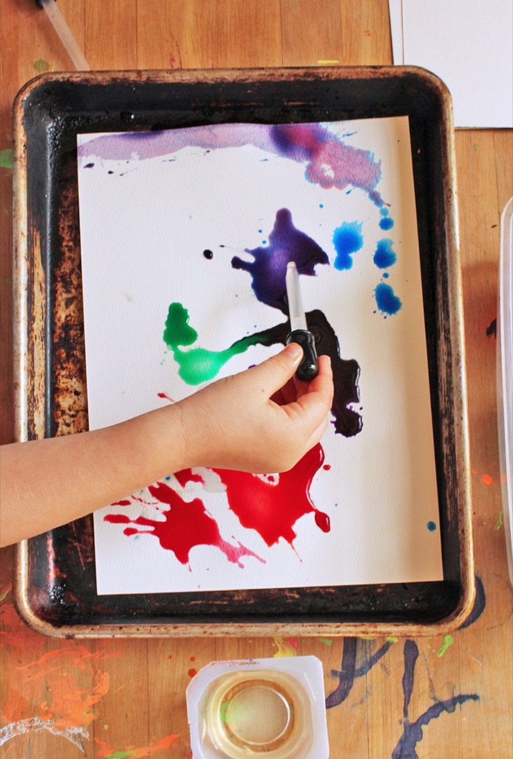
- Where along the depth axis is the watercolor paper at 230,318, counting from the camera?
- approx. 520 mm
- Estimate the camera's range to the metal baking sheet at 64,345.
- approx. 523 mm
- Could you figure out which of pixel 372,28 and pixel 156,423 is farther away?
- pixel 372,28
- the camera and pixel 241,212 more than 800 mm apart? True or false?
- false
- How far is pixel 336,472 from me, looking through this camera?
- approx. 511 mm
